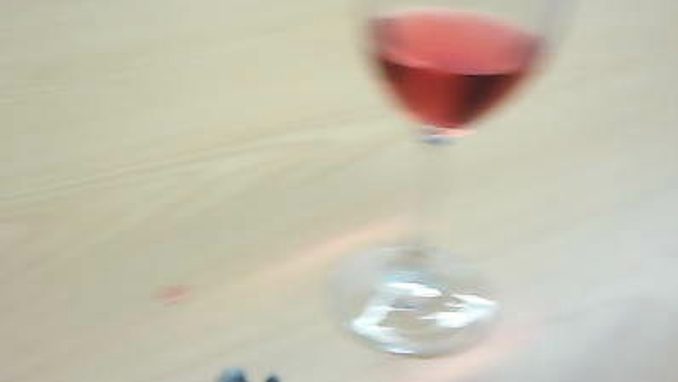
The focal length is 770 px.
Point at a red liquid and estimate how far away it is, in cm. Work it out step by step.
Pixel: (452, 63)
Edges: (382, 69), (528, 69)
Apparent size = 528 - 382 = 146 px
Physical size ≈ 5.2 cm
Distance = focal length * physical size / apparent size = 770 * 5.2 / 146 = 27.4 cm
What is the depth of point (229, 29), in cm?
67.4
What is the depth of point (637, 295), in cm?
37.8
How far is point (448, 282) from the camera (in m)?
0.380
